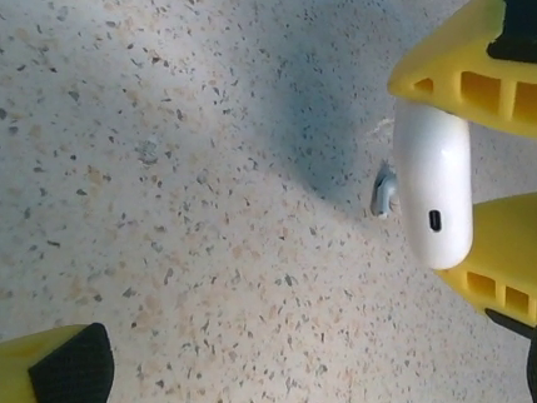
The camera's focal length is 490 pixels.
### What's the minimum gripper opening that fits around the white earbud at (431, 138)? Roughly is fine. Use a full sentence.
Side to side, the width of the white earbud at (431, 138) is about 0.02 meters.

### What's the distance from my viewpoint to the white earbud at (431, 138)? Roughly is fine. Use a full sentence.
The white earbud at (431, 138) is at a depth of 0.13 meters.

